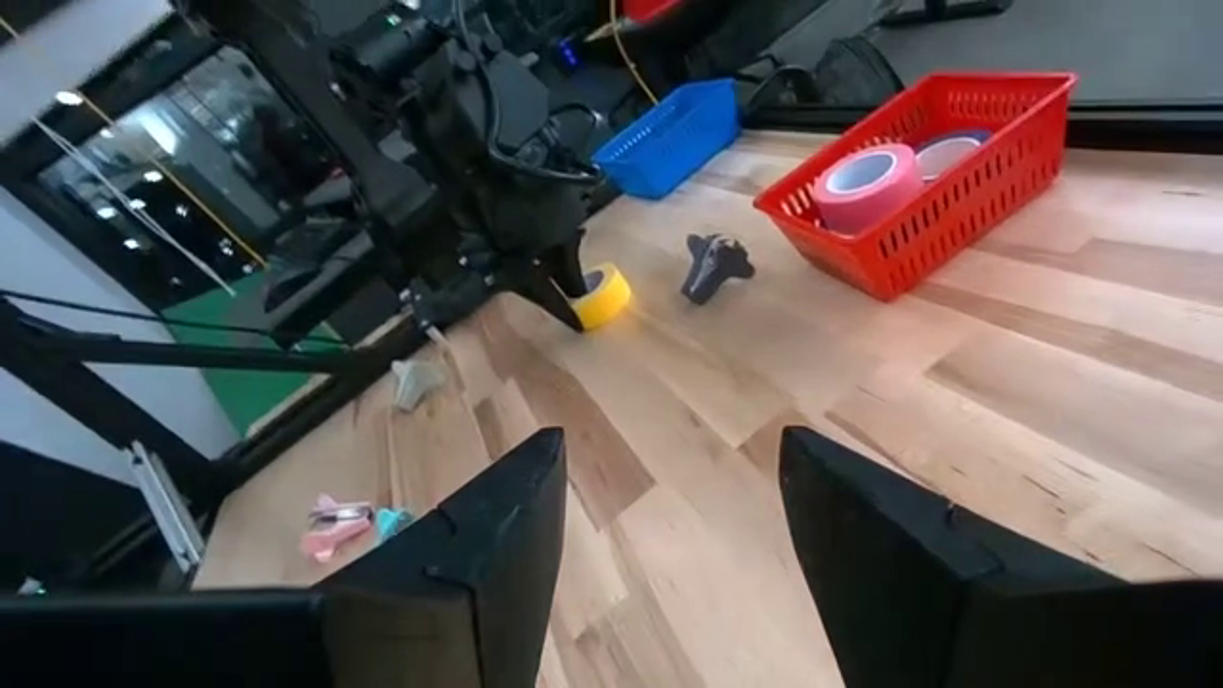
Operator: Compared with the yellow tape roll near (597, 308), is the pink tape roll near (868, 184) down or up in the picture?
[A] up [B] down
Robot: A
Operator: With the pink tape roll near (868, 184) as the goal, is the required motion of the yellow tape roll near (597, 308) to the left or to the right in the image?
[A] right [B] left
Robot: A
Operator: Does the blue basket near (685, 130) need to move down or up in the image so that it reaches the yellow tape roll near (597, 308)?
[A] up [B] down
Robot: B
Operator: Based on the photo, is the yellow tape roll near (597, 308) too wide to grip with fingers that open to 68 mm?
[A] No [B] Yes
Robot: A
